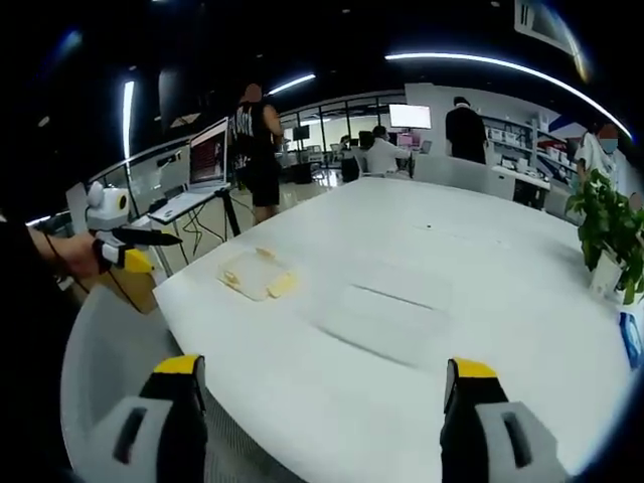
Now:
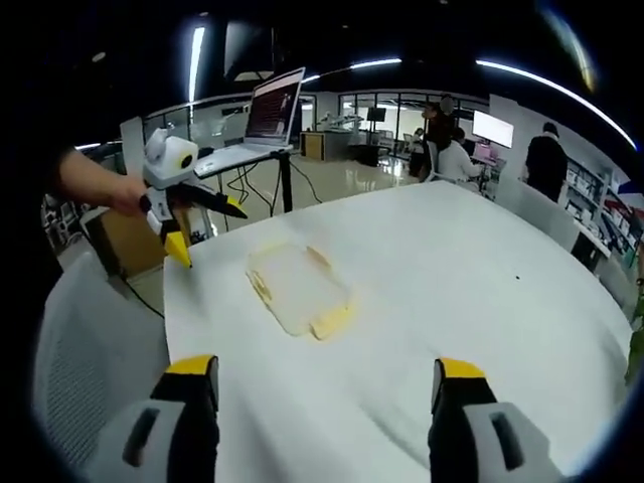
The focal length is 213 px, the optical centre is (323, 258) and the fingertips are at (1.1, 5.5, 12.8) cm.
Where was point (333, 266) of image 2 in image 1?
[277, 256]
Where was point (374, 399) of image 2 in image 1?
[323, 322]
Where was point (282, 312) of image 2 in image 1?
[247, 290]
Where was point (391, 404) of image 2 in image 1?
[334, 321]
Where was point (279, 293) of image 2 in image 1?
[244, 280]
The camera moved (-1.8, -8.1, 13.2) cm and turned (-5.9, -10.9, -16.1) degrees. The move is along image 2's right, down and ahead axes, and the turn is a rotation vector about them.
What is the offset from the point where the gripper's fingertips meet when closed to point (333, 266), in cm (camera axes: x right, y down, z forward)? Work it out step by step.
Match in image 1: (277, 256)
Lens distortion: small
Corrected for the turn = (277, 256) rotated by (5.9, 10.9, 16.1) degrees = (323, 228)
Shift in y = 228 − 266 = -38 px
Pixels from centre = 228 − 258 = -30 px
Depth = (focal length × move down − pixels from centre × move ahead) / shift = (213 × (-8.1) − (-30) × 13.2) / (-38) = (-1725.3 − (-396)) / (-38) = -1329.3 / (-38) = 35.0 cm
Right of the camera = (x − centre x) × depth / focal length = (333 − 323) × 35.0 / 213 = 1.6 cm
Down from the camera = (y − centre y) × depth / focal length = (266 − 258) × 35.0 / 213 = 1.3 cm
Offset = (right, down, depth) − fingertips = (1.6, 1.3, 35.0) − (1.1, 5.5, 12.8) = (0.5, -4.2, 22.2) cm
Between the fingers? no
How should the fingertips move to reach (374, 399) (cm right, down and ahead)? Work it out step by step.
Match in image 1: (323, 322)
Lens distortion: too large to triangulate
Depth by eye ≈ 17.5 cm
Right of the camera ≈ 5.2 cm
Down from the camera ≈ 14.2 cm
Offset = (right, down, depth) − fingertips = (5.2, 14.2, 17.5) − (1.1, 5.5, 12.8) = (4.1, 8.7, 4.7) cm
Between the fingers? no
